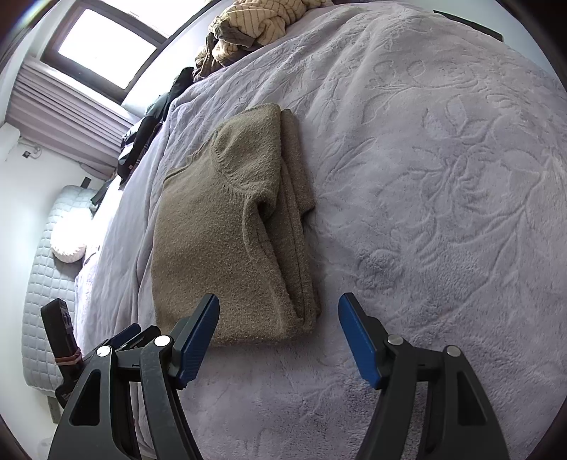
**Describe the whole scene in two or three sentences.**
A brown garment or piece of cloth lies partly folded on a bed with a wrinkled grey cover. Black gripper fingers with blue tips reach in from the bottom of the view, and another black gripper is at the left. A bright window or skylight and a checked cloth are visible near the top.

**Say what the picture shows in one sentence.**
The picture shows a partly folded brown cloth item on a grey bedcover, with black, blue-tipped gripper fingers in front of it.

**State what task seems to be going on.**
A robot or hand-held grippers seem to be folding a brown piece of cloth on a bed.

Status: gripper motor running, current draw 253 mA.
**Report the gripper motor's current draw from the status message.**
253 mA

**What's the range from the camera to the spot at (253, 119) in centimeters? Return JSON.**
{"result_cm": 21.0}

